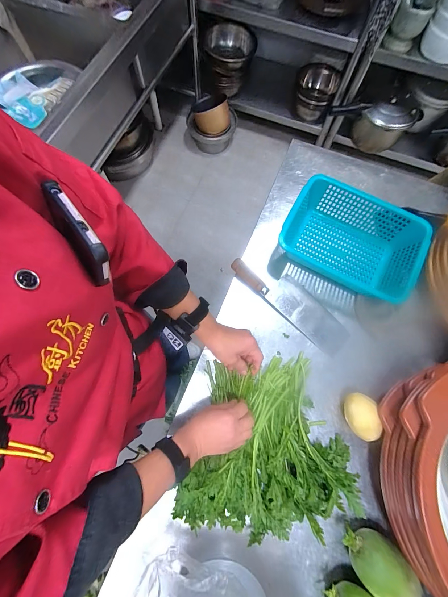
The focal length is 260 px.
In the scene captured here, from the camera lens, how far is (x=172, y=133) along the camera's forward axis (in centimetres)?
173.1

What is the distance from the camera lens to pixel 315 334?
0.591 metres

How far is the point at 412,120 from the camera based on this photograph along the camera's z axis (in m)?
1.420

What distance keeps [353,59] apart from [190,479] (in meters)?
1.852

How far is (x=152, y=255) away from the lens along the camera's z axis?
1.208 feet

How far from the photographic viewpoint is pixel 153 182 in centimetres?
166.4

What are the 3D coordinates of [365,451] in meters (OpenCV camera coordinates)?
(0.288, 0.313, 0.520)

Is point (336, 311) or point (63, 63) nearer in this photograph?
point (336, 311)

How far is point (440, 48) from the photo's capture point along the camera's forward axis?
112.1 cm

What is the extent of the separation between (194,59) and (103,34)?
724mm

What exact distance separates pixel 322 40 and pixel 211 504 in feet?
6.393

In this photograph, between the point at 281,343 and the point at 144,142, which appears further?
the point at 144,142

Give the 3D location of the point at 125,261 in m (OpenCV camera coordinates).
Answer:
(-0.137, -0.051, 0.357)

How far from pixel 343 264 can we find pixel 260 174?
1.340 m

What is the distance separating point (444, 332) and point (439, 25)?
139.9 centimetres

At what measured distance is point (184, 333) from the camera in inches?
18.02

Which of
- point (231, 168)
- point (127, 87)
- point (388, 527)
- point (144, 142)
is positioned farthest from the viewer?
point (231, 168)

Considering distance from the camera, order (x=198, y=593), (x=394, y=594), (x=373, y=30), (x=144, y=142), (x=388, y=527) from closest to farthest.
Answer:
(x=198, y=593) → (x=394, y=594) → (x=388, y=527) → (x=373, y=30) → (x=144, y=142)

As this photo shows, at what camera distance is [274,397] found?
0.520m

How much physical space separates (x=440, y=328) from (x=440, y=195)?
0.411 metres

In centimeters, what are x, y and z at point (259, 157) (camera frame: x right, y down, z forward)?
(25.5, -101.0, 182.3)

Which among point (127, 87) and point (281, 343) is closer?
point (281, 343)

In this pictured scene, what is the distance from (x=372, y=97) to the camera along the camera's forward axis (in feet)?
4.683
